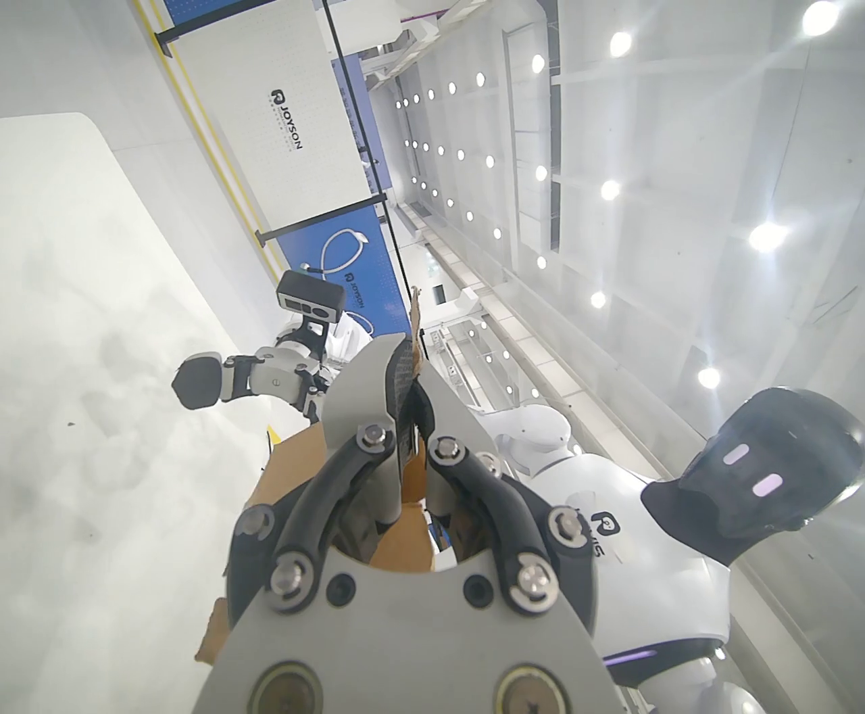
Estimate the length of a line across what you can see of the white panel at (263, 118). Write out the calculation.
True span ~ 94.0 cm
Endpoints: (221, 133), (339, 93)
Span in pixels = sqrt((339 - 221)**2 + (133 - 93)**2) = 125 px
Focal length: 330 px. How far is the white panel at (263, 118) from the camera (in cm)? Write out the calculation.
Distance from the camera = focal length * true span / span in pixels = 330 * 94.0 / 125 = 248.2 cm
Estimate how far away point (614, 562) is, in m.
0.38
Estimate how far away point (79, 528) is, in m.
0.26
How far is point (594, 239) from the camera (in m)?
4.35
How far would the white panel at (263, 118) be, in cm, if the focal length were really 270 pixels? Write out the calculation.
Distance from the camera = focal length * true span / span in pixels = 270 * 94.0 / 125 = 203.0 cm
